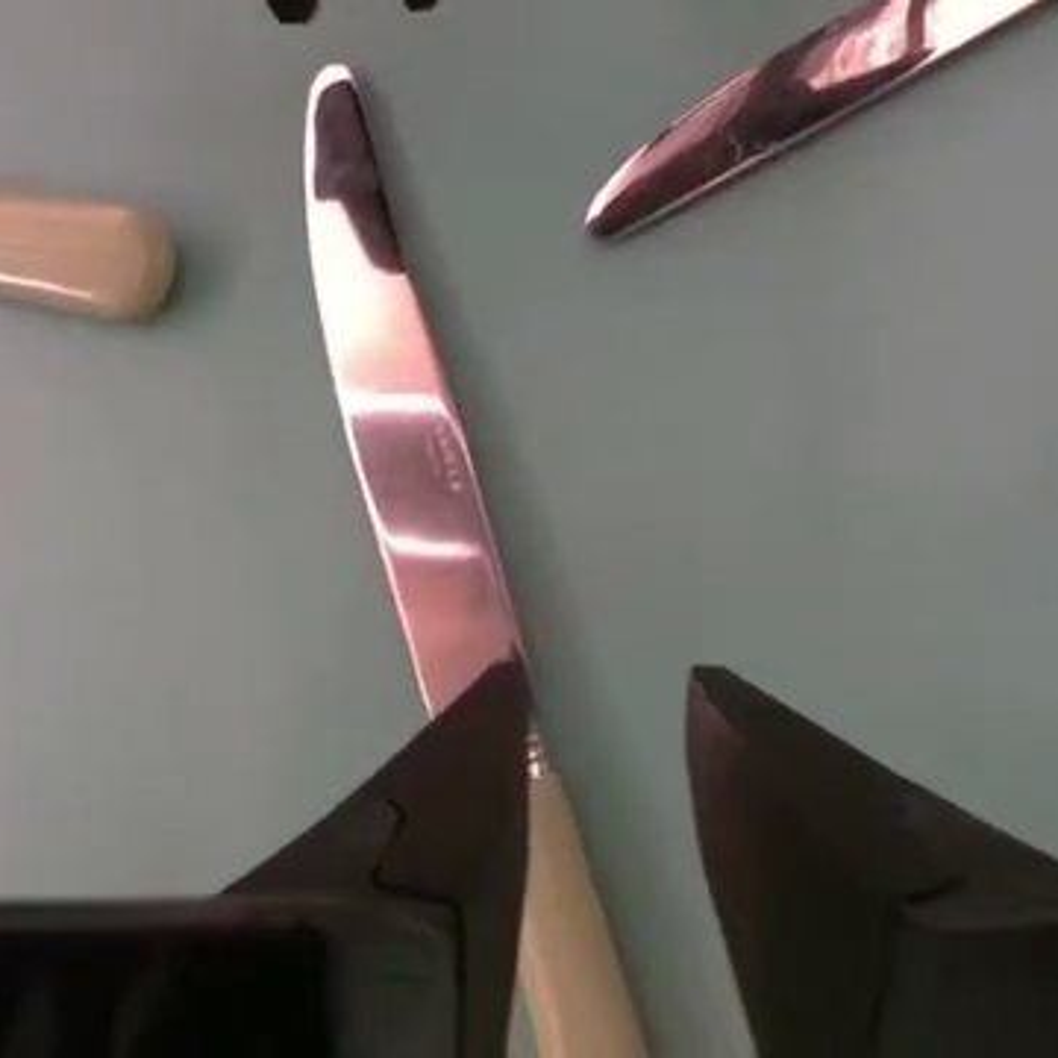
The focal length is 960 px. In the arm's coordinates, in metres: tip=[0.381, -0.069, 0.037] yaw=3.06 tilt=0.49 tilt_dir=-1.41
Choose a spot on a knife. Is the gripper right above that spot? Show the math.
Knife: at (412, 468)
Where the gripper would land: (620, 693)
Gap right in the picture: about -0.032 m
Gap up in the picture: about 0.036 m
Picture right, in the arm's axes = (cos(yaw), sin(yaw)) = (cos(3.06), sin(3.06)) = (-0.997, 0.082)
Picture up, in the arm's axes = (-sin(yaw), cos(yaw)) = (-0.082, -0.997)
Move = gap right * picture right + gap up * picture up = -0.032 * (-0.997, 0.082) + 0.036 * (-0.082, -0.997) = (0.029, -0.039) m
Goal = tip + move = (0.381, -0.069) + (0.029, -0.039) = (0.410, -0.108) m
Distance to move = sqrt(0.029^2 + (-0.039)^2) = 0.049 m
Lined up (within 0.02 m)? 0.049 >= 0.02, so no
